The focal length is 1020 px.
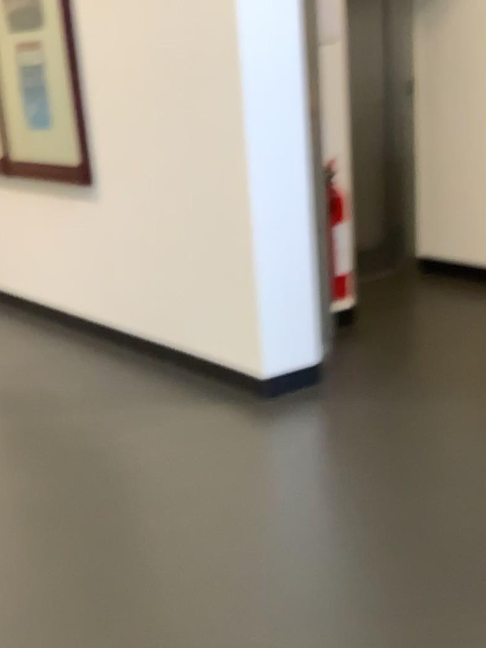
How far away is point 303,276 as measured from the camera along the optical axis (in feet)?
14.4

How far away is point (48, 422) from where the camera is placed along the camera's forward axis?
414cm

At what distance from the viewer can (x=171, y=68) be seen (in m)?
4.24

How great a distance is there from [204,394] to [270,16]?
60.4 inches

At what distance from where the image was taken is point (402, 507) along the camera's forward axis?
3166 mm

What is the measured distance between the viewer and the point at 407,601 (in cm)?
260

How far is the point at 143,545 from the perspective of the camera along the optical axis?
3.03m

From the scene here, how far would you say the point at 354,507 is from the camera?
3.19 metres

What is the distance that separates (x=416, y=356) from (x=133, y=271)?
4.55 ft

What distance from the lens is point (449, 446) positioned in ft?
11.9

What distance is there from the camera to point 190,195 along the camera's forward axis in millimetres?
4299

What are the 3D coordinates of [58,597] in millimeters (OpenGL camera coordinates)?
(-509, -750, -2755)

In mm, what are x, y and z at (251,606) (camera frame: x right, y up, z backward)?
(22, -745, -2635)

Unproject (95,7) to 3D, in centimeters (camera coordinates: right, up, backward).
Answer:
(-65, 139, -463)

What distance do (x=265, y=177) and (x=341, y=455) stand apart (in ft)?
3.84
